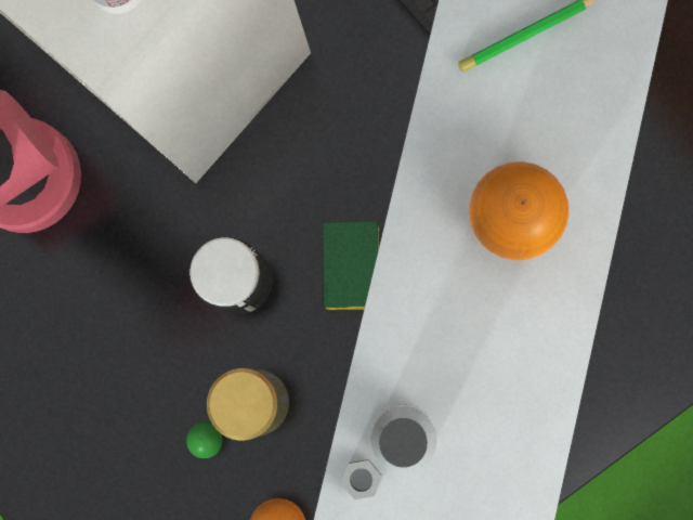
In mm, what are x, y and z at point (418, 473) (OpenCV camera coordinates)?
(52, 156, 767)

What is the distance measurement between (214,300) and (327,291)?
5.16 inches

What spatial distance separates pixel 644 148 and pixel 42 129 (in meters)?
0.691

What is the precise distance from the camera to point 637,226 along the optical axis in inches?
46.94

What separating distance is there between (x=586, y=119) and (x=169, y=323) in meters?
0.600

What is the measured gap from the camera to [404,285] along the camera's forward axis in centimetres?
78.3

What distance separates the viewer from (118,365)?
1213 millimetres

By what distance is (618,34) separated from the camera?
79.5 centimetres

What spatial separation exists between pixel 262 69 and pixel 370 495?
0.550m

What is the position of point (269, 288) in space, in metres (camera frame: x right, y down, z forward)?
(-0.087, 0.032, 1.188)

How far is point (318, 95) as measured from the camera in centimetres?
123.4

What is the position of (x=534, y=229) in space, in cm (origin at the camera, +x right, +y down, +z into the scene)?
(12.9, -2.1, 72.1)

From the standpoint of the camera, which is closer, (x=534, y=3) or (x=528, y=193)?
(x=528, y=193)

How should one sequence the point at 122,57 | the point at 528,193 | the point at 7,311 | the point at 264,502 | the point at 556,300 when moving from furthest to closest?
the point at 7,311 → the point at 264,502 → the point at 122,57 → the point at 556,300 → the point at 528,193

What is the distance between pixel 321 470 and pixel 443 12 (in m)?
0.579

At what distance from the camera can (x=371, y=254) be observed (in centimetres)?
116.9

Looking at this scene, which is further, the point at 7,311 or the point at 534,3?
the point at 7,311

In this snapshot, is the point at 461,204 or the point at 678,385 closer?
the point at 461,204

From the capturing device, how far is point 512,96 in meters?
0.794

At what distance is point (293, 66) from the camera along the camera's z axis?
1224mm

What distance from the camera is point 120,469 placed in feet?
3.932

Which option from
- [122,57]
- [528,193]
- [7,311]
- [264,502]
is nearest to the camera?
[528,193]

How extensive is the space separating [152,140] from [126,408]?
347 millimetres
